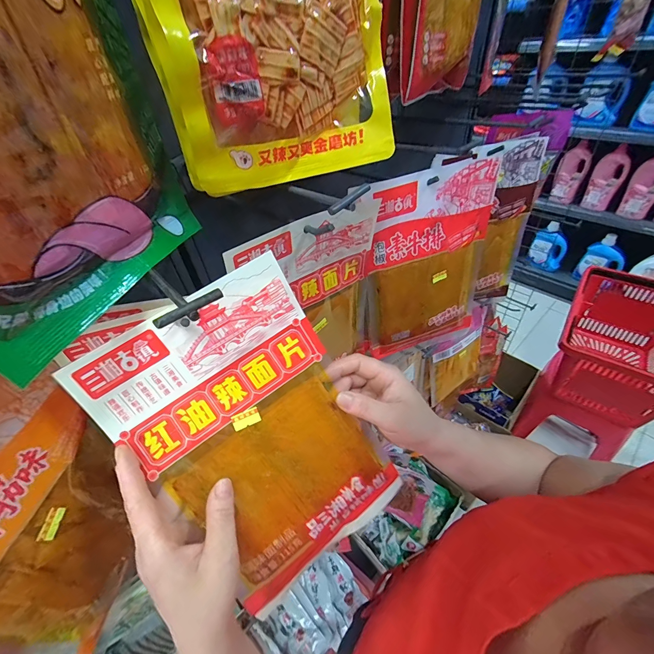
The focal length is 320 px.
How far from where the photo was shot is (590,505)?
0.794 feet

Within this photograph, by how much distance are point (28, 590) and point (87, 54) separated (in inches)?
14.09

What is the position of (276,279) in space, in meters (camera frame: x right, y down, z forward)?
(-0.041, -0.039, 0.261)

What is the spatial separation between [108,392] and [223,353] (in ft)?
0.28

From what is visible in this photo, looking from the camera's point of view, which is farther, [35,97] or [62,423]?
[62,423]

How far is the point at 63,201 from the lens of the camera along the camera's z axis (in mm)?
175

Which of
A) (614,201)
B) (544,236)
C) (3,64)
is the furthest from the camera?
(544,236)

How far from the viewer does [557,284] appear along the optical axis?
74.28 inches

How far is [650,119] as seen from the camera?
4.774ft

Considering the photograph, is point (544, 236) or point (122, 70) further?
point (544, 236)

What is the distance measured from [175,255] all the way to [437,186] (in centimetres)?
40.4

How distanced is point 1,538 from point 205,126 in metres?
0.32

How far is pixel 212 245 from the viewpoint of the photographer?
519mm

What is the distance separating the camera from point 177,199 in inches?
10.40

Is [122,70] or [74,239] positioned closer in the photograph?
[74,239]

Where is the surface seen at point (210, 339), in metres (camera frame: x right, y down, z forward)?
(-0.093, 0.010, 0.256)

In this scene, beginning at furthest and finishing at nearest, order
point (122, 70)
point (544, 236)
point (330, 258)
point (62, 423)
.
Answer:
point (544, 236) > point (330, 258) > point (62, 423) > point (122, 70)

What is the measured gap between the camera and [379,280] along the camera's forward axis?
0.42 meters

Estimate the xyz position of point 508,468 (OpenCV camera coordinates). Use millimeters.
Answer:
(188, 146, 332)

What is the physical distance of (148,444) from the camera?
24.8 cm

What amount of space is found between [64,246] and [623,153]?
2.22 m

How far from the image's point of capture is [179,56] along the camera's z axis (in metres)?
0.19

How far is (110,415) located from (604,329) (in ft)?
4.75
